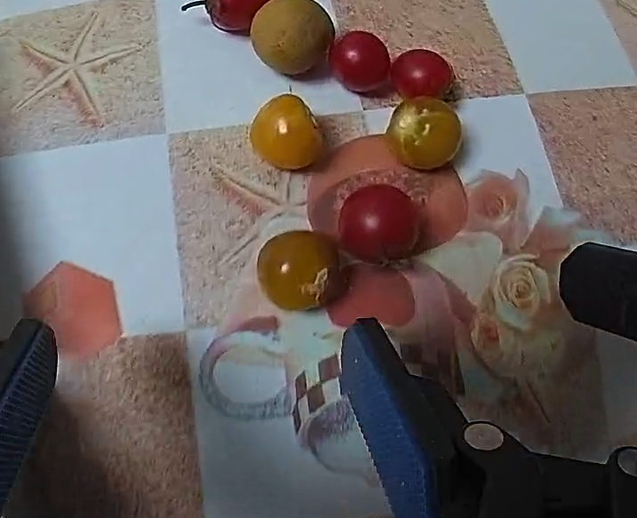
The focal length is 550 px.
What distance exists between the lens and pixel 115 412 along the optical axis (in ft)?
0.475

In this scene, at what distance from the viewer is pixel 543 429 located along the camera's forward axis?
0.524 feet

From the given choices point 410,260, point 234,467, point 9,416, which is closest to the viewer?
point 9,416

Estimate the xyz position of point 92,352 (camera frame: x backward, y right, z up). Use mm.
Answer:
(-148, -64, -28)

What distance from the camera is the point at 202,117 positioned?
17.1 centimetres

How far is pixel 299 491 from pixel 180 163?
10.6 centimetres

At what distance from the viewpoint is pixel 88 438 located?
0.142 meters

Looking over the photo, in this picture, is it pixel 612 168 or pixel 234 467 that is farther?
pixel 612 168

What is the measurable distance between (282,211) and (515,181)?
0.082 metres

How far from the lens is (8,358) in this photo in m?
0.091

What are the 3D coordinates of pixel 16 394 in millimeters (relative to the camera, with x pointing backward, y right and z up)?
(-87, -53, -26)

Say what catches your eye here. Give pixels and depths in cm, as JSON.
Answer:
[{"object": "stem", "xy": [195, 3], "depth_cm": 16.9}, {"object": "desk", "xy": [593, 147], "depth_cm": 18.9}, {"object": "red tomato", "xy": [378, 223], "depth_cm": 15.0}, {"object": "brown longan", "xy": [291, 34], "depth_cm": 15.9}, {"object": "dark yellow tomato", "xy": [298, 269], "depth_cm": 14.3}]

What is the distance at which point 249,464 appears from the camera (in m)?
0.147

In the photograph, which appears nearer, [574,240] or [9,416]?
[9,416]

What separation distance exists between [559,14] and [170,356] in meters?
0.205

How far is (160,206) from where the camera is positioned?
6.36 inches

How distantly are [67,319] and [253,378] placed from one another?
0.188ft

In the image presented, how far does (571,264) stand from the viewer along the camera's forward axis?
0.405ft
